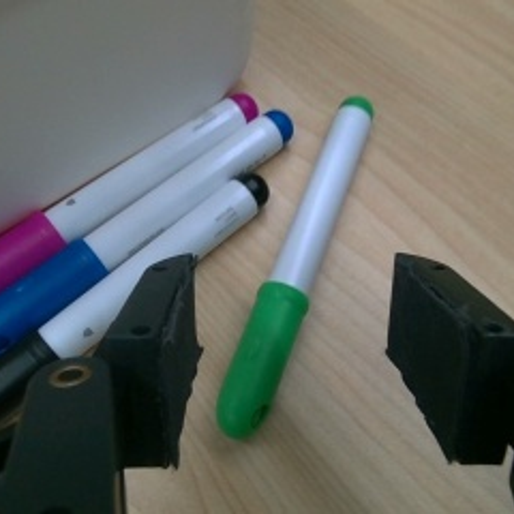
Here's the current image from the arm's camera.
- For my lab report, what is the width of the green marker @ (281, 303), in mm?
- Approx. 14 mm
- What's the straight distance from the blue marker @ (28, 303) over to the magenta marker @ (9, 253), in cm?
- Approx. 1.8 cm
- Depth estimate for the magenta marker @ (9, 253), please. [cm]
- Approx. 14.8 cm
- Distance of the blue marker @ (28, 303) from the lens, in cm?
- Approx. 14.2 cm
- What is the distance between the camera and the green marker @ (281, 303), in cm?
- Approx. 14.5 cm
